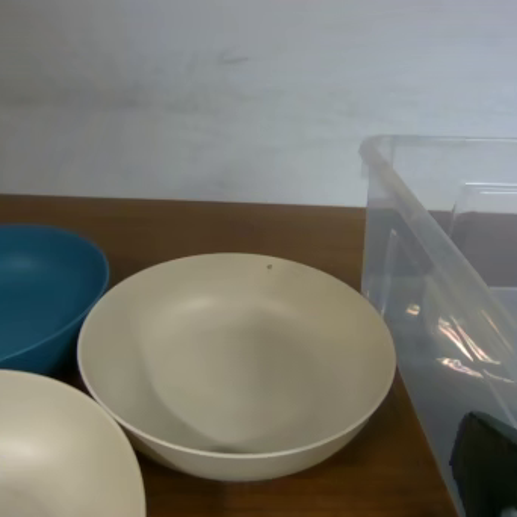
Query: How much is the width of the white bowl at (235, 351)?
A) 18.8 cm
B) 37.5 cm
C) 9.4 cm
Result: A
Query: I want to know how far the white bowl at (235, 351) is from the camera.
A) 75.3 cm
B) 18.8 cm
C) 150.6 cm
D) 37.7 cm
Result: D
